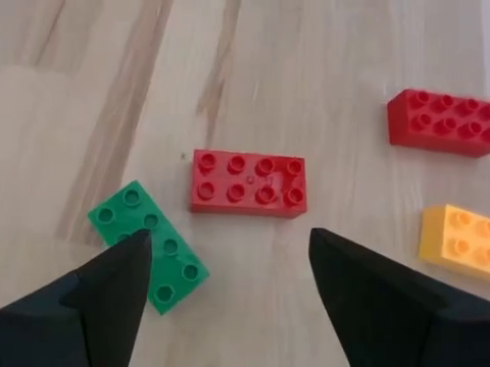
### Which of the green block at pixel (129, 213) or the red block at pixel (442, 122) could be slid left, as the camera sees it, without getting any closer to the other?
The green block.

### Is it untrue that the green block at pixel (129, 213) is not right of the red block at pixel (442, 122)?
No.

